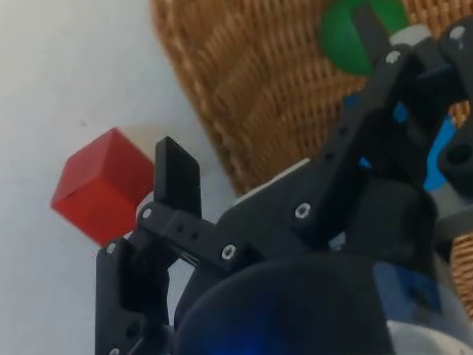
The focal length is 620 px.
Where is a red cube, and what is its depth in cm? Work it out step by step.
Location: (99, 184)
Opposite edges: (75, 225), (138, 144)
Span in the image = √((138 - 75)² + (225 - 144)²) = 103 px
Actual span ≈ 7.0 cm
Depth = focal length × actual span / span in the image = 620 × 7.0 / 103 = 42.1 cm
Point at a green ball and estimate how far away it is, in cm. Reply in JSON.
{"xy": [336, 29], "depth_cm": 32.0}
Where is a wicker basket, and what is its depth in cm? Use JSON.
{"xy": [239, 39], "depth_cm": 34.1}
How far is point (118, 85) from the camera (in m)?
0.398
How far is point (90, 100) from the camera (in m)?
0.409
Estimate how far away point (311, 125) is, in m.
0.382
